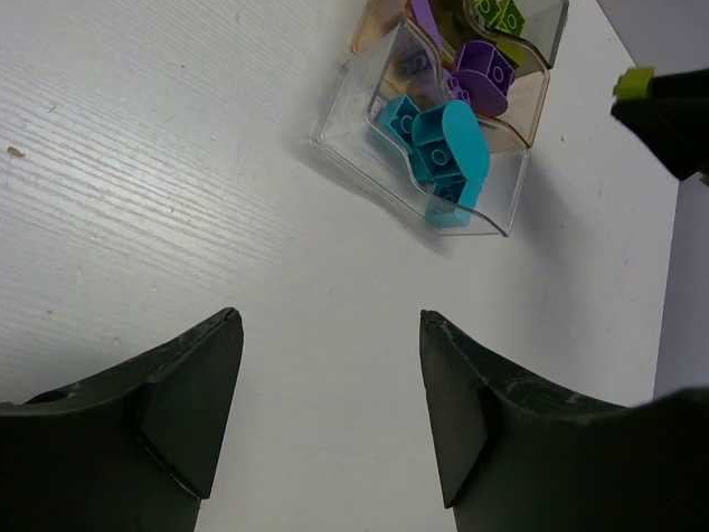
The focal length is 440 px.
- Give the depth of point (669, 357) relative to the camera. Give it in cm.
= 75
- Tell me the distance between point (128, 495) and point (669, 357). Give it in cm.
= 89
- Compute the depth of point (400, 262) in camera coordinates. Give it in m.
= 0.37
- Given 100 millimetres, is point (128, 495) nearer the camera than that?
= yes
